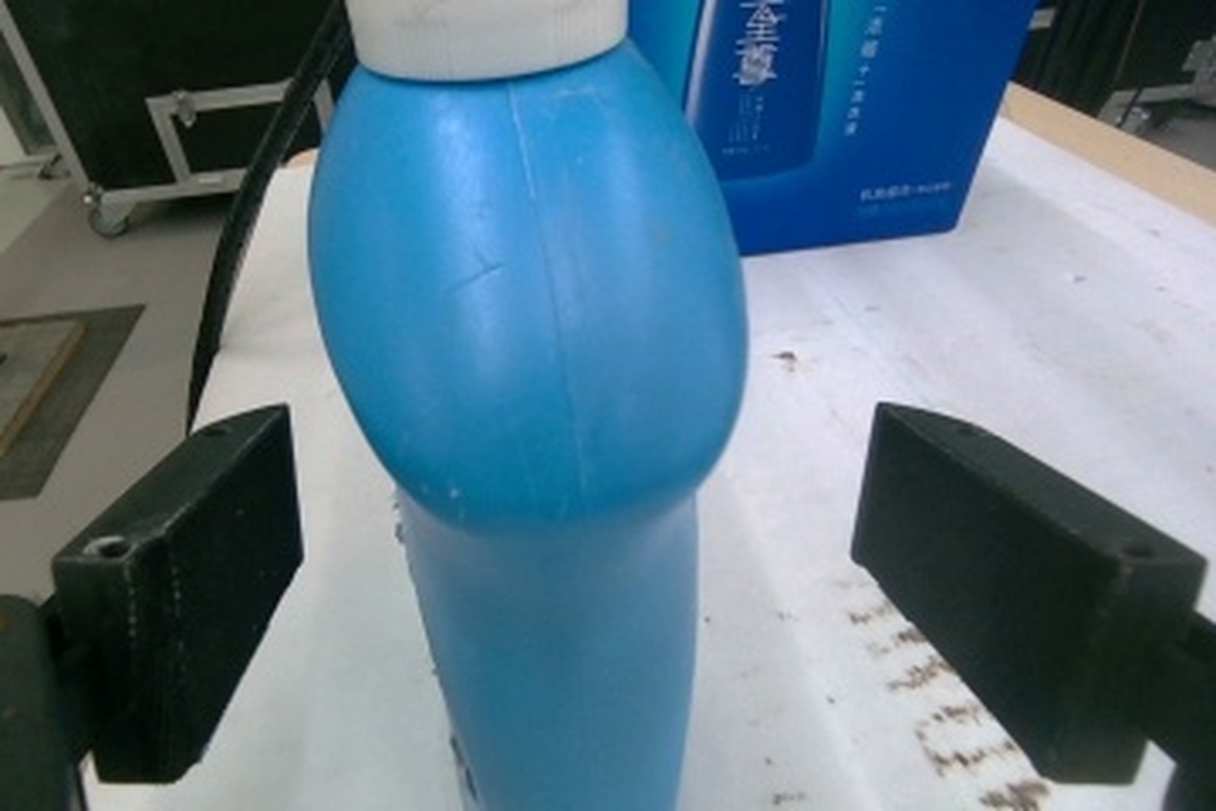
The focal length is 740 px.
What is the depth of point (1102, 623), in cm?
6.5
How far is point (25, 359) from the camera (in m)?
1.485
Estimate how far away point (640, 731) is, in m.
0.109
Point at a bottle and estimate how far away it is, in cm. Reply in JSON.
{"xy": [528, 282], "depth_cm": 7.0}
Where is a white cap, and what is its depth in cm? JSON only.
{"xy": [444, 42], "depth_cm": 7.4}
